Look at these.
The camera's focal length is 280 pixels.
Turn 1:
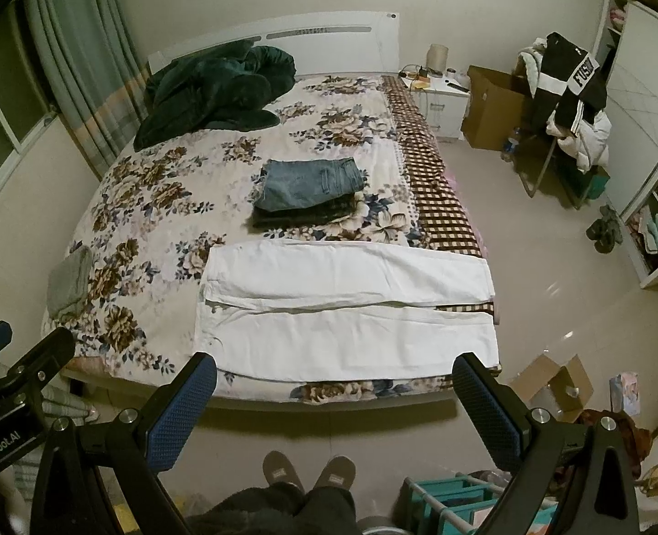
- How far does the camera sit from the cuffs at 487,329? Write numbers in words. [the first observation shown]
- sixty-six centimetres
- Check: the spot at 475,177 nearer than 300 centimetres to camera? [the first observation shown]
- yep
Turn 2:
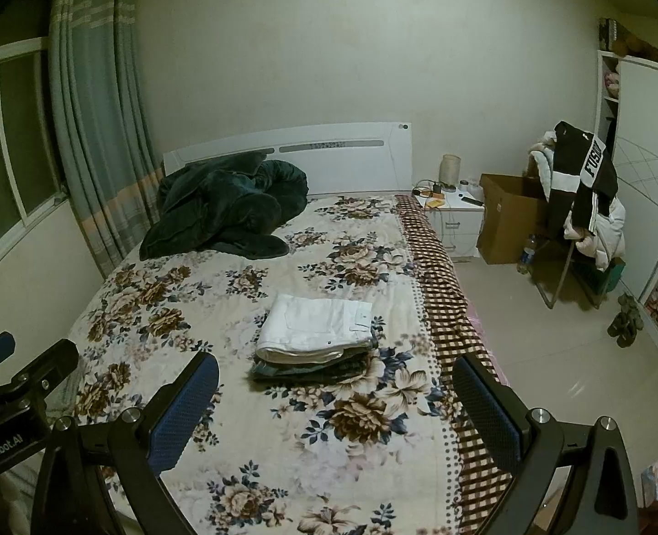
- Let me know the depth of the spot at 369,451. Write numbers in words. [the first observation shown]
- eighty-nine centimetres
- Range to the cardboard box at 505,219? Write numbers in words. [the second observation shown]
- one hundred fifty-nine centimetres
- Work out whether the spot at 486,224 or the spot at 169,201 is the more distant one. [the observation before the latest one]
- the spot at 486,224
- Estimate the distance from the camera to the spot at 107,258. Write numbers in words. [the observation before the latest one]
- eighty-four centimetres
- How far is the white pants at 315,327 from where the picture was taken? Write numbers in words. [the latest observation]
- seventy centimetres
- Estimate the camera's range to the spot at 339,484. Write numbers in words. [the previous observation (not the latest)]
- seventy-eight centimetres
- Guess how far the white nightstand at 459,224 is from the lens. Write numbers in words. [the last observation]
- one hundred sixty-nine centimetres
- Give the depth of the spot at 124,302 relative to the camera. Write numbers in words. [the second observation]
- one hundred one centimetres
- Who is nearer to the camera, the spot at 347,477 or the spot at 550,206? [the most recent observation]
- the spot at 347,477
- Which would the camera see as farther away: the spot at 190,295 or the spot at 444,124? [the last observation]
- the spot at 444,124
